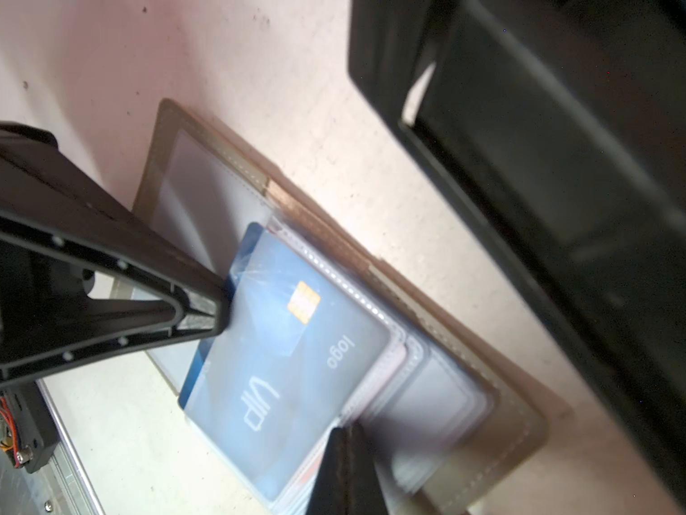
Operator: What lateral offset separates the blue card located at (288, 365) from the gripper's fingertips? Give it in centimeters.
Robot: 1.9 centimeters to the left.
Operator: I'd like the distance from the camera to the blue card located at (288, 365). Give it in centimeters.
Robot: ~9.8 centimeters.
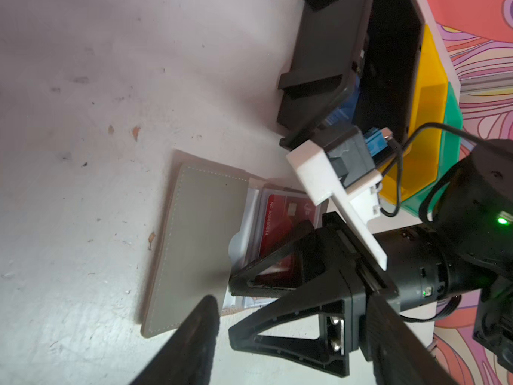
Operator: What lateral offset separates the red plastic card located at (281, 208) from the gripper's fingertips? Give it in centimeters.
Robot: 0.8 centimeters to the left.
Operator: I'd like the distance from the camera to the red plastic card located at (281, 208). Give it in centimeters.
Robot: ~22.8 centimeters.
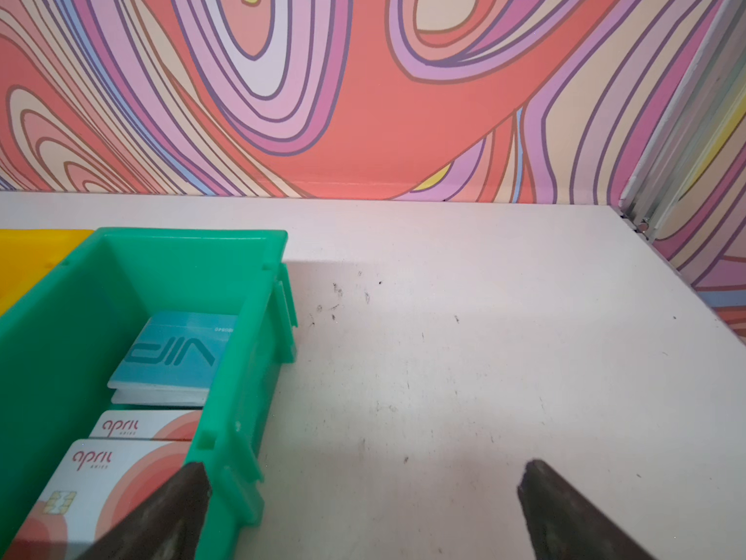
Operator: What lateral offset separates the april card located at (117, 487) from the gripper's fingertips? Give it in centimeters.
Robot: 11.6 centimeters to the left.
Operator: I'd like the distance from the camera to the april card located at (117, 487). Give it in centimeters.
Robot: ~15.4 centimeters.
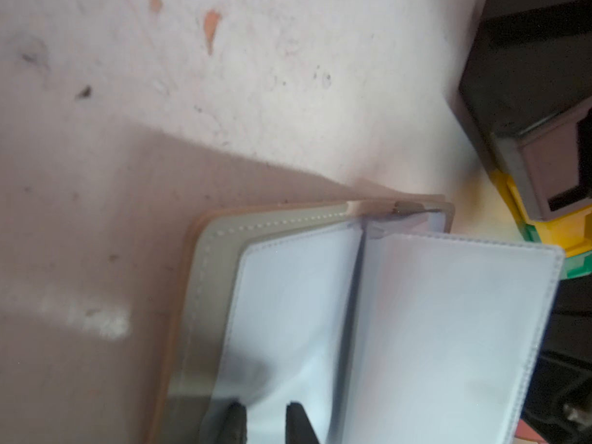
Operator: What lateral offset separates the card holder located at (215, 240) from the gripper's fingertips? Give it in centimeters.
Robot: 1.1 centimeters to the left.
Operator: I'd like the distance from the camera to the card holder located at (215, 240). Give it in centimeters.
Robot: ~7.6 centimeters.
